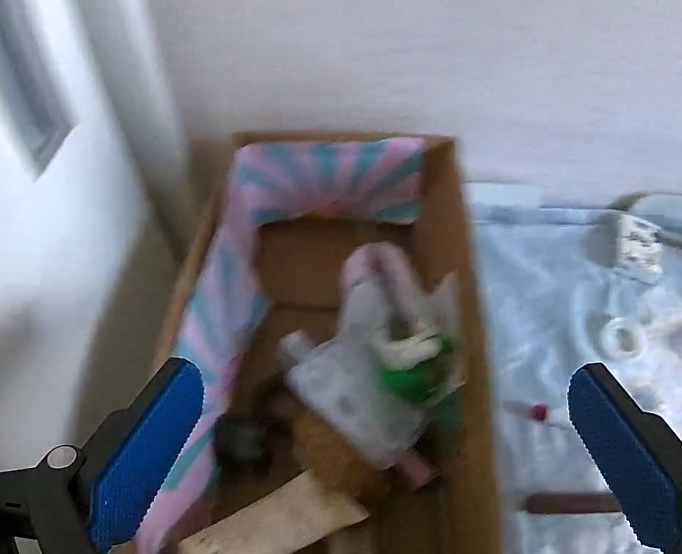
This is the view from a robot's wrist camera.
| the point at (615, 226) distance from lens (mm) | 385 |
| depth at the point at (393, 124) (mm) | 343 |
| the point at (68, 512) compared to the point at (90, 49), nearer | point at (68, 512) |
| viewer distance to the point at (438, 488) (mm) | 281 |
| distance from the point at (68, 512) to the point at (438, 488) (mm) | 273 |
